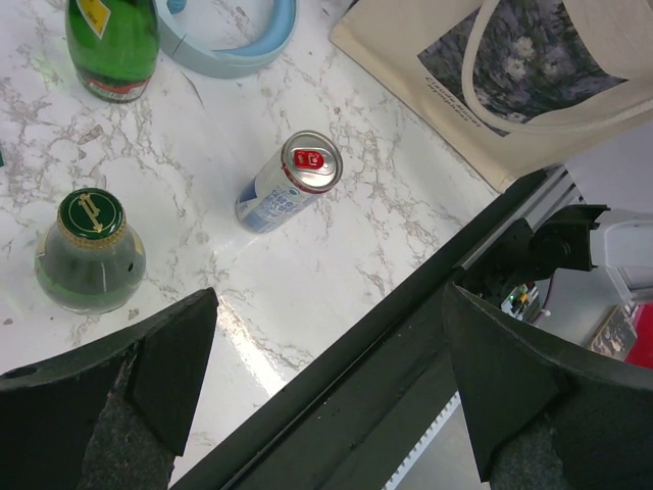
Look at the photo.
<question>On which side, left or right, of the fingers is the squat bottle?
a) left
b) right</question>
<answer>a</answer>
<question>In the direction the gripper is pointing, how far off is the silver can?
a) 23 cm
b) 15 cm</question>
<answer>b</answer>
<question>need to line the fingers up with the silver can, which way, left or right?
a) right
b) left</question>
<answer>b</answer>
